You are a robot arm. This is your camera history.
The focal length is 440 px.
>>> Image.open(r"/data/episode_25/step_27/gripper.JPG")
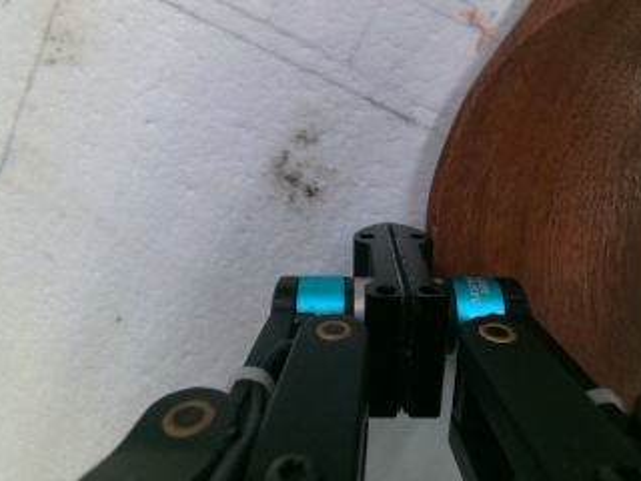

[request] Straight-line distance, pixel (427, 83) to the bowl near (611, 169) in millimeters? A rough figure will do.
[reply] 45 millimeters
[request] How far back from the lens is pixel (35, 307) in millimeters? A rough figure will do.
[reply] 128 millimeters
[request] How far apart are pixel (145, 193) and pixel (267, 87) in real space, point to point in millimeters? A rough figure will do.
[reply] 43 millimeters
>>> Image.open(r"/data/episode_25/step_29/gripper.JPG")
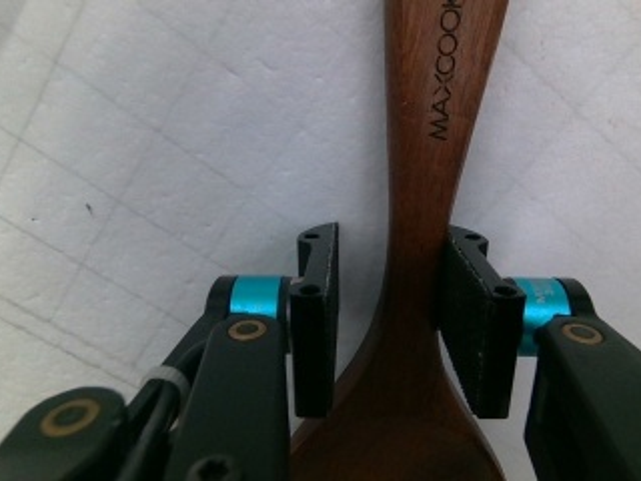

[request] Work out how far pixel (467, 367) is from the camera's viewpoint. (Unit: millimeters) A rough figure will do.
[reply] 73 millimeters
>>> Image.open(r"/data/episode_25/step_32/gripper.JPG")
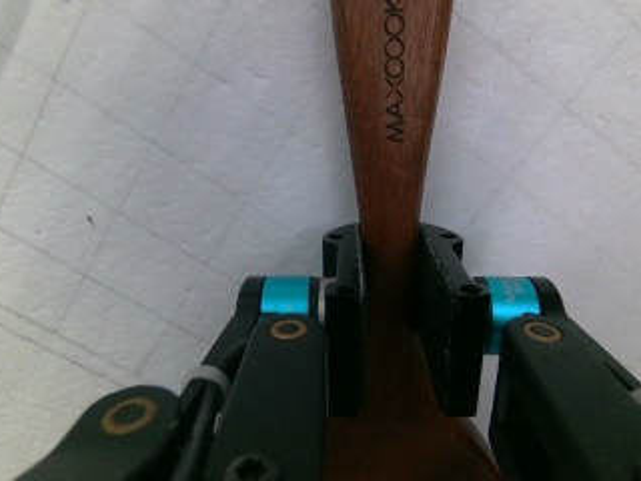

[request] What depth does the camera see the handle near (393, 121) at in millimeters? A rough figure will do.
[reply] 74 millimeters
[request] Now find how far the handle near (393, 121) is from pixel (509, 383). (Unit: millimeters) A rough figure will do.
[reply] 46 millimeters
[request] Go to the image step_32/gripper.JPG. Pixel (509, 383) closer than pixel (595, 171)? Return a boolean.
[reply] True
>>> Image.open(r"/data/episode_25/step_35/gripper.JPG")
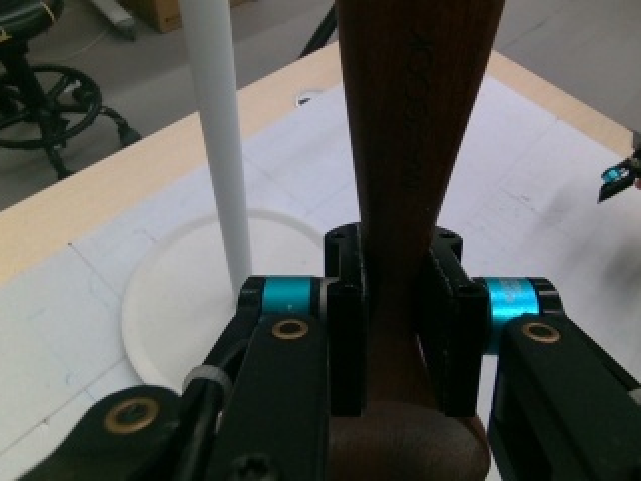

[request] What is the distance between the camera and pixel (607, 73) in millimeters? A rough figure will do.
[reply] 1822 millimeters
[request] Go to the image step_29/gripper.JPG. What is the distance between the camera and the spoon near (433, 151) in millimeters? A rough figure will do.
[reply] 76 millimeters
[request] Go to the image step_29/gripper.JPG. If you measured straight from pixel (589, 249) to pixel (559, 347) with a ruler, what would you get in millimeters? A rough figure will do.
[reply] 56 millimeters
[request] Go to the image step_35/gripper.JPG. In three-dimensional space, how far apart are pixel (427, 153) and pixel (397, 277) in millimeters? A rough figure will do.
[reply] 30 millimeters
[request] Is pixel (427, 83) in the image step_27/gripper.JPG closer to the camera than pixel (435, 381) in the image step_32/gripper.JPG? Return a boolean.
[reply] False
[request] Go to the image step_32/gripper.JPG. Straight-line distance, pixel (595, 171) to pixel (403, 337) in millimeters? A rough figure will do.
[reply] 59 millimeters
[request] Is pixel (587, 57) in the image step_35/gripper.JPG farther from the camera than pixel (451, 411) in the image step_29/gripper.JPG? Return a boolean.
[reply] True
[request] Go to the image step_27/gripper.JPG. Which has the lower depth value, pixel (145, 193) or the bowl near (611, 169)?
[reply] The bowl near (611, 169)
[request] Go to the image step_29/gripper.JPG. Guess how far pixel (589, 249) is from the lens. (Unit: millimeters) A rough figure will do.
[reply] 103 millimeters
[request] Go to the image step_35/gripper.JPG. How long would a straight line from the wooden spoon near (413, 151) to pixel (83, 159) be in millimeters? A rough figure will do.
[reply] 1438 millimeters
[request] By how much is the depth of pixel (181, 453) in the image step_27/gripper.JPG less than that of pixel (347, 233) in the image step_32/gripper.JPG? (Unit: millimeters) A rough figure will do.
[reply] 36 millimeters
